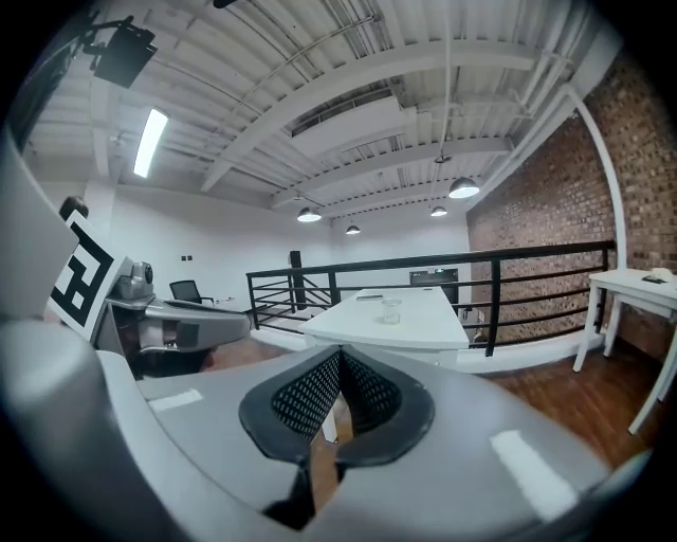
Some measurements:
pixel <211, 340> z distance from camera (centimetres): 10.4
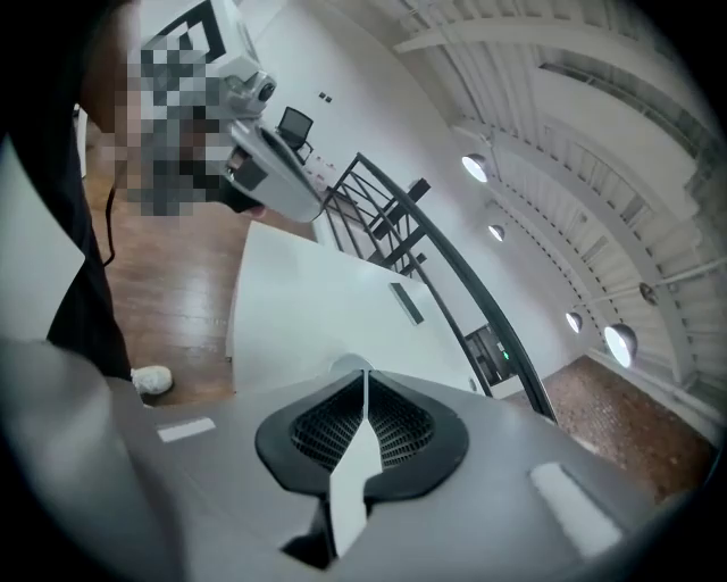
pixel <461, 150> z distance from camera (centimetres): 311.4
